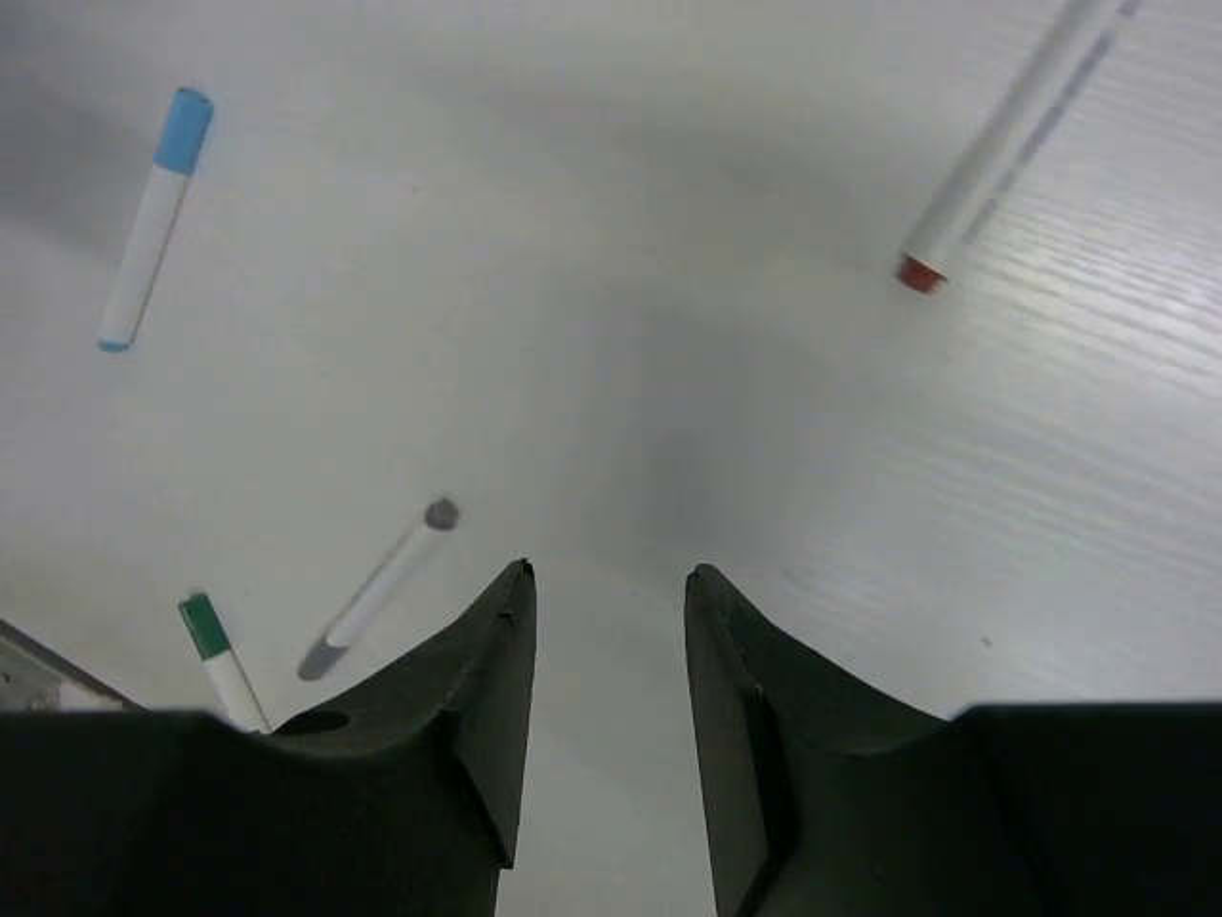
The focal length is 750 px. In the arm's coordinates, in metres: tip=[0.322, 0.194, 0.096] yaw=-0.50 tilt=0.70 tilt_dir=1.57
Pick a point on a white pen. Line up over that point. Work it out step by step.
White pen: at (1075, 46)
Going straight down, the gripper lands at: (738, 453)
Gap right in the picture ≈ 0.083 m
Gap up in the picture ≈ 0.113 m
Picture right, in the arm's axes = (cos(yaw), sin(yaw)) = (cos(-0.50), sin(-0.50)) = (0.878, -0.479)
Picture up, in the arm's axes = (-sin(yaw), cos(yaw)) = (0.479, 0.878)
Move = gap right × picture right + gap up × picture up = 0.083 × (0.878, -0.479) + 0.113 × (0.479, 0.878) = (0.127, 0.059) m
Target = tip + move = (0.322, 0.194) + (0.127, 0.059) = (0.449, 0.253) m
Distance to move = √(0.127² + 0.059²) = 0.140 m
Lined up before moving (within 0.02 m)? 0.140 ≥ 0.02, so no
